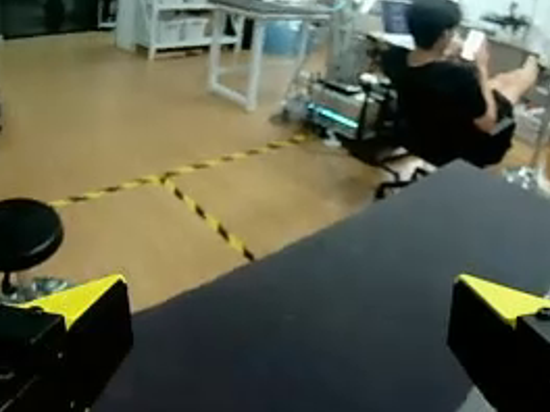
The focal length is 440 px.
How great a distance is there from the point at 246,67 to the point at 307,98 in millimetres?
1470

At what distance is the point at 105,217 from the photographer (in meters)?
1.90

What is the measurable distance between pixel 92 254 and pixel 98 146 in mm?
1018

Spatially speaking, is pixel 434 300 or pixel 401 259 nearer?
pixel 434 300

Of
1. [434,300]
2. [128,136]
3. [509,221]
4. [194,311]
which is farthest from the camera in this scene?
[128,136]

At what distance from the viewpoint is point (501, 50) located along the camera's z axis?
2835mm

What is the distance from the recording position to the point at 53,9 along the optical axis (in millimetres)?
4689

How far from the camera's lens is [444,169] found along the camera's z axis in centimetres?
81.3

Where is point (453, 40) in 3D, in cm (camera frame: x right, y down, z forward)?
(72.8, -64.6, 159.3)

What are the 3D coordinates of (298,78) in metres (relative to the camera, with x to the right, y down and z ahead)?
(0.193, -1.022, 3.432)

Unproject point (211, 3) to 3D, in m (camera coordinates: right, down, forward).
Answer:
(-0.497, -1.537, 3.097)

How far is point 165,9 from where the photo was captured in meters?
4.21

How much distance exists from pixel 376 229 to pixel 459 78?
1159 mm

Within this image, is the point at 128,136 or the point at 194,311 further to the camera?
the point at 128,136

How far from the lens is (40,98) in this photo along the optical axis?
3.00m

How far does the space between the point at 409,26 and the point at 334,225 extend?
4.351ft

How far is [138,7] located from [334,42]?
2.59 meters

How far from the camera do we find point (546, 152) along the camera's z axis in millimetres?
2703

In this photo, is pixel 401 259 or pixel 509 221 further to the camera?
pixel 509 221

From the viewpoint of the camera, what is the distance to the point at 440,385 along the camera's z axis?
38.7cm

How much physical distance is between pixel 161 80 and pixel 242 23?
57.05 inches

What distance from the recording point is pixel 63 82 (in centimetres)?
340.4

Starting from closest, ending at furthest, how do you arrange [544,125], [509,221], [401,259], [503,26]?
1. [401,259]
2. [509,221]
3. [544,125]
4. [503,26]
